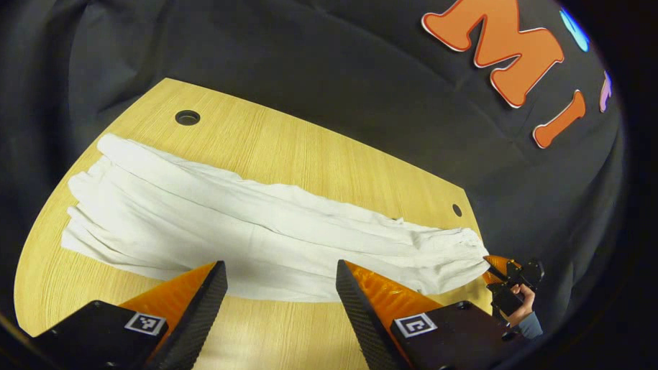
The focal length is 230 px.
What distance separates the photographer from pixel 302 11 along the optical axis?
12.56 inches

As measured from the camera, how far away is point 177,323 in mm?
62

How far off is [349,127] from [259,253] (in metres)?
0.446

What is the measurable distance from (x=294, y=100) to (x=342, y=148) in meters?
0.204

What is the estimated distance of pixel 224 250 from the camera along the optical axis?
30.6cm

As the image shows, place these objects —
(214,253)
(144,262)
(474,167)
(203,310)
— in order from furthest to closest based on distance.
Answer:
(474,167), (214,253), (144,262), (203,310)

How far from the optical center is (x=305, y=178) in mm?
498

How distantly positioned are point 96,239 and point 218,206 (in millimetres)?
216

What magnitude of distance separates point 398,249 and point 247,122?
49.1 centimetres

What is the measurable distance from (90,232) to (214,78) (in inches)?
19.44

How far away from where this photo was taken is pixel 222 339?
8.66 inches

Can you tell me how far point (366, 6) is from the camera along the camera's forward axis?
298mm

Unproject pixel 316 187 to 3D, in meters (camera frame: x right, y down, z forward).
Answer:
(-0.026, 0.007, 0.495)

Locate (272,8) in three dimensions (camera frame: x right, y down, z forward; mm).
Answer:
(-86, -388, 313)

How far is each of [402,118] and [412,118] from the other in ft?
0.091

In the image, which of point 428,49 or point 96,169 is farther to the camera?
point 428,49

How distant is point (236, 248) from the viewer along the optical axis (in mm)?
319

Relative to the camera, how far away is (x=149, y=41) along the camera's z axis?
12.25 inches

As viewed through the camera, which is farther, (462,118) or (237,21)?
(462,118)

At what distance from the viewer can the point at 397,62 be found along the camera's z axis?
0.411 metres

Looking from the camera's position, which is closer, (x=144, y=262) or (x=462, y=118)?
(x=144, y=262)

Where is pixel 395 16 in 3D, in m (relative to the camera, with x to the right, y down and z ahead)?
(0.150, -0.346, 0.310)

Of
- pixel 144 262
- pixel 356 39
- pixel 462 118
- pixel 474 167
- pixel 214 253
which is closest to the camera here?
pixel 144 262
